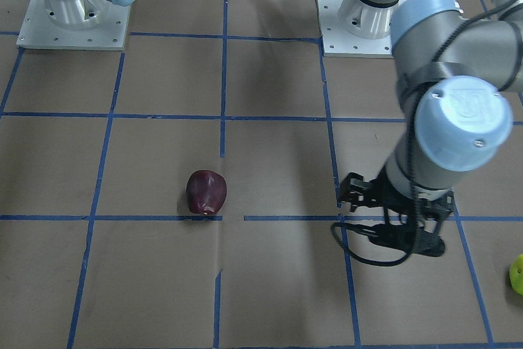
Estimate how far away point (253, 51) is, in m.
1.076
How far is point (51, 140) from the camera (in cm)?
91.9
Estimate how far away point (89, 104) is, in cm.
97.8
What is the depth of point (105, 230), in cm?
83.1
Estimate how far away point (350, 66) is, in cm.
106.2
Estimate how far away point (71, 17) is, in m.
1.035
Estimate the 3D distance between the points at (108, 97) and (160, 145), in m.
0.175
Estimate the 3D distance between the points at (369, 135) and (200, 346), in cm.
55.5
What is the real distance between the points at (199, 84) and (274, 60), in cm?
19.8
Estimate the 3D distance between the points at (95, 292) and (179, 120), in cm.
39.2
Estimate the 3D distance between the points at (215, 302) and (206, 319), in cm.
3.2
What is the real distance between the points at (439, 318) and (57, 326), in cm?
67.1
